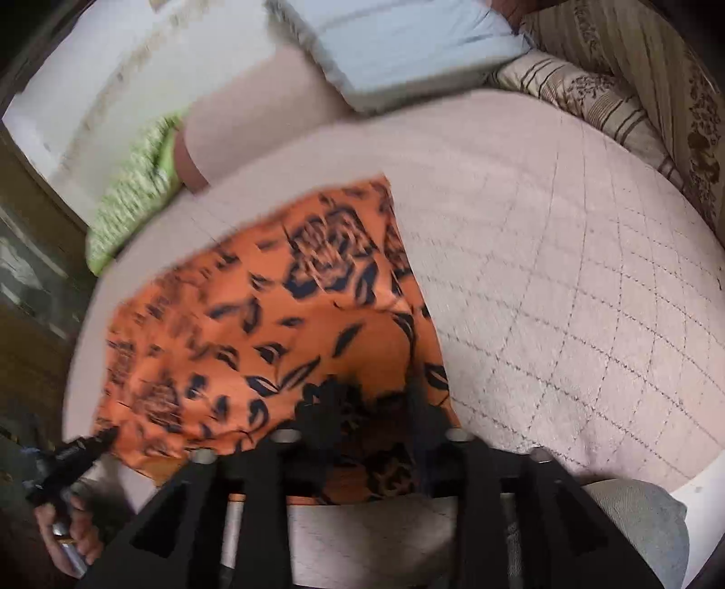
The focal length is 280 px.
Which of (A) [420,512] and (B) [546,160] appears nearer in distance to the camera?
(A) [420,512]

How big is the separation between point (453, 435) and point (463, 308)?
12.8cm

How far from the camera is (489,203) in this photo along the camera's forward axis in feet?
0.761

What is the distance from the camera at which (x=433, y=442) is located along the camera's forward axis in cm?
7.3

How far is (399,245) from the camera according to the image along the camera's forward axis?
23.0 centimetres

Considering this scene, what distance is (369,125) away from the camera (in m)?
0.417

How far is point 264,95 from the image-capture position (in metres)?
0.462

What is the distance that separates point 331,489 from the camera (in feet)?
0.474

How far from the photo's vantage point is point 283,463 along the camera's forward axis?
6.6cm

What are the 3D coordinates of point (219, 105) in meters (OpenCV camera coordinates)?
(-0.364, -0.504, 0.476)

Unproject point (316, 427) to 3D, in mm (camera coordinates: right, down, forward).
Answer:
(-16, 37, 80)

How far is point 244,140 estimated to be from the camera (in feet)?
1.726

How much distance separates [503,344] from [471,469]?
12.1 centimetres

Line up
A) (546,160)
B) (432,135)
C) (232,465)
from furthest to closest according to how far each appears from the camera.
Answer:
1. (432,135)
2. (546,160)
3. (232,465)

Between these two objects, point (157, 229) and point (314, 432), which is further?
point (157, 229)

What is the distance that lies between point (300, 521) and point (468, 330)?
182mm

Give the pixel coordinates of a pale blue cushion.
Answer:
(408,41)

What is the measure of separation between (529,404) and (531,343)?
0.040m
